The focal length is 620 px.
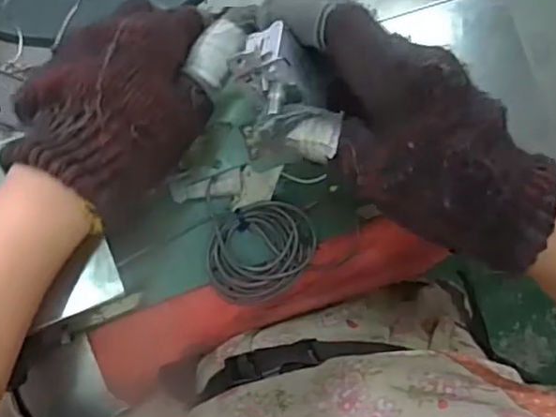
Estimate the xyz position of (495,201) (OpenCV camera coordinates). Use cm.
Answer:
(9.4, -0.3, 26.4)

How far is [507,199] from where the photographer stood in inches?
10.46

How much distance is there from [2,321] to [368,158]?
7.10 inches

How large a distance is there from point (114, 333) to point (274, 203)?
14.7cm

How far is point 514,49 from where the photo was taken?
504mm

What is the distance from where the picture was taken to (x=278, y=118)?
280 mm

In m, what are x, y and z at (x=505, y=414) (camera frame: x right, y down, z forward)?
(0.097, 0.087, 0.263)

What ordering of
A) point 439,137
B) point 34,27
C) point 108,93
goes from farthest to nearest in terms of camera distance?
point 34,27 → point 108,93 → point 439,137

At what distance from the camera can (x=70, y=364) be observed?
0.47 meters

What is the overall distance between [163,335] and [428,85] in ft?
0.89

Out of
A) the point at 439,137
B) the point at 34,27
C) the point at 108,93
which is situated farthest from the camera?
the point at 34,27

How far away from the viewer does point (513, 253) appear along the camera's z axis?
0.881 ft

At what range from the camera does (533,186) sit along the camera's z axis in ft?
0.88

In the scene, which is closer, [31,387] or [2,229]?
[2,229]

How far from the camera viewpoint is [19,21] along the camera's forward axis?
1.367ft

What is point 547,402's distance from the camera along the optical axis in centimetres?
28.3

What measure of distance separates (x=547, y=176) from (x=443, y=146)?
2.15 inches

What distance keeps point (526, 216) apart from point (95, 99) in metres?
0.20

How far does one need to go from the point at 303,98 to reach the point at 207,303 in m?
0.20

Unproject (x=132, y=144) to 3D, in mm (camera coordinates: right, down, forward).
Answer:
(-69, -31, 296)

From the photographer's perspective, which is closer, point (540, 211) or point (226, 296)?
point (540, 211)

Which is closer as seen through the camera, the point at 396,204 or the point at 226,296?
the point at 396,204

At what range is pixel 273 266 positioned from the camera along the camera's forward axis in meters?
0.45
